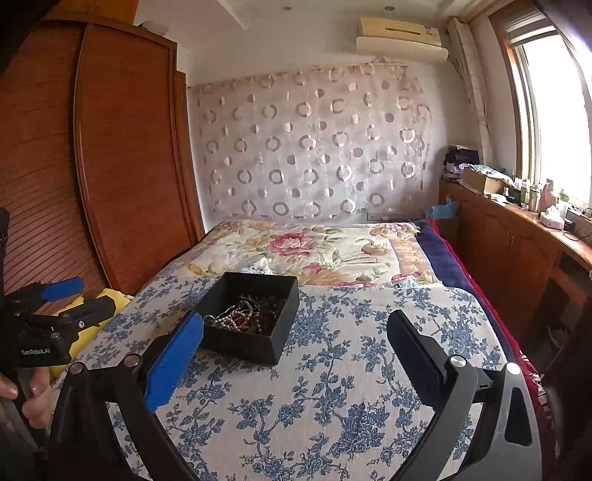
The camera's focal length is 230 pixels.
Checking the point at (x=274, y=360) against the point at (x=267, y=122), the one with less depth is the point at (x=274, y=360).
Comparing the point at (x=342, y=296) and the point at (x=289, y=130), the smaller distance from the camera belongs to the point at (x=342, y=296).
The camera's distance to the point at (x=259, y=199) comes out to 2.22 metres.
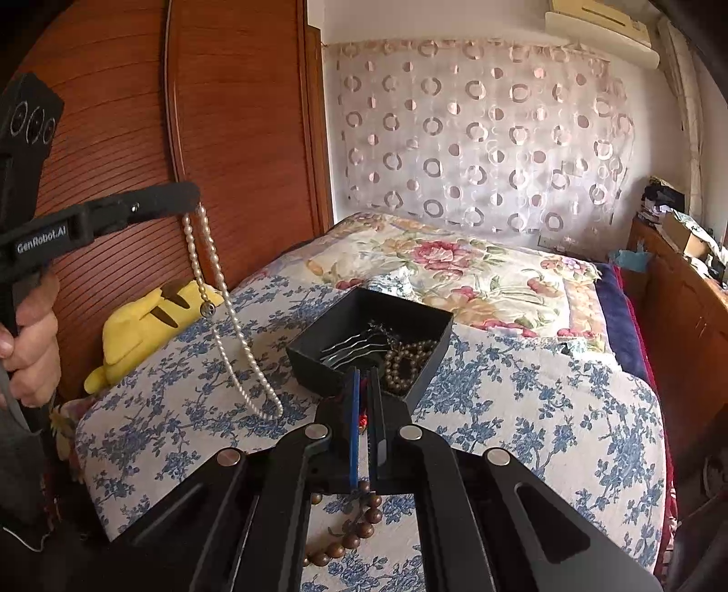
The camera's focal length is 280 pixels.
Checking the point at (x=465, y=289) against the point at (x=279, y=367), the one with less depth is the point at (x=279, y=367).
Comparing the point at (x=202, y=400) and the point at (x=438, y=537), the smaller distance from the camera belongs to the point at (x=438, y=537).
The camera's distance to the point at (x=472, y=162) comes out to 1.68 metres.
